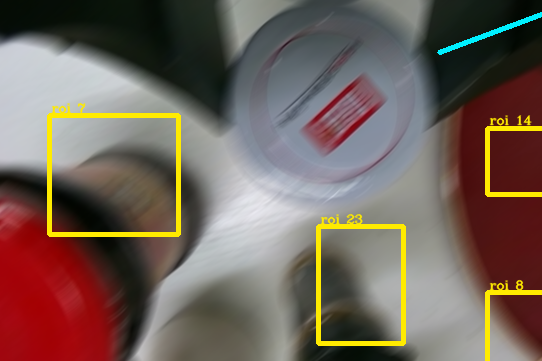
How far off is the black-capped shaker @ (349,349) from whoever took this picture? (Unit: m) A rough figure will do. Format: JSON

{"answer_m": 0.12}

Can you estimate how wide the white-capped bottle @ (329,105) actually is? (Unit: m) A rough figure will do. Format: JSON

{"answer_m": 0.06}

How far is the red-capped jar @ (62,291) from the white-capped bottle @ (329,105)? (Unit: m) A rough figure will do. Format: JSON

{"answer_m": 0.08}

